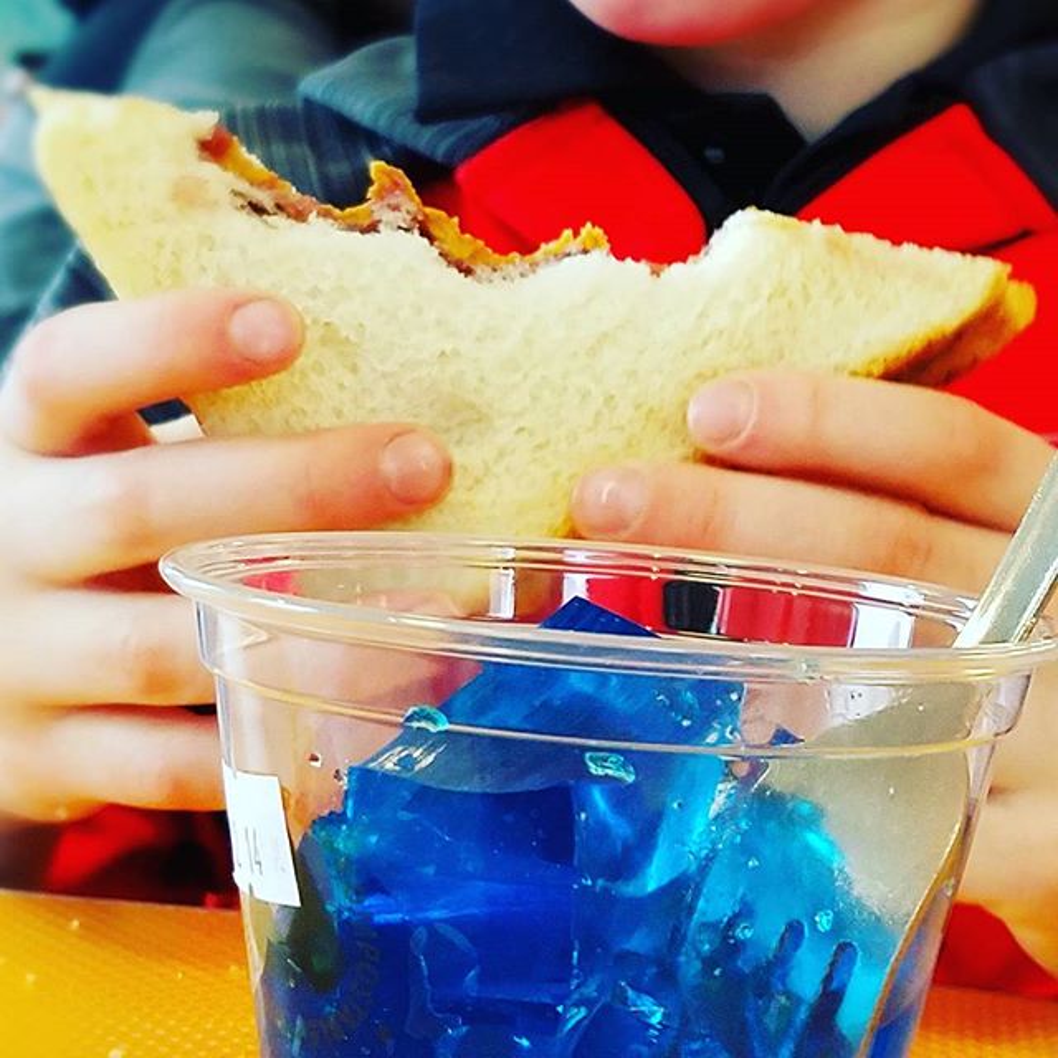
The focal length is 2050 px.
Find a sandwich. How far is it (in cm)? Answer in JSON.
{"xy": [490, 313], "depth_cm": 29.5}
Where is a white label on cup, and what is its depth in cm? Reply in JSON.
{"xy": [260, 838], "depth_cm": 21.7}
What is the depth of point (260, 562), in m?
0.23
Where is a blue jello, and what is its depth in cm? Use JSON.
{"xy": [571, 888], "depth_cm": 20.2}
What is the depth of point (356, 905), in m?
0.21
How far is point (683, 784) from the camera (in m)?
0.20
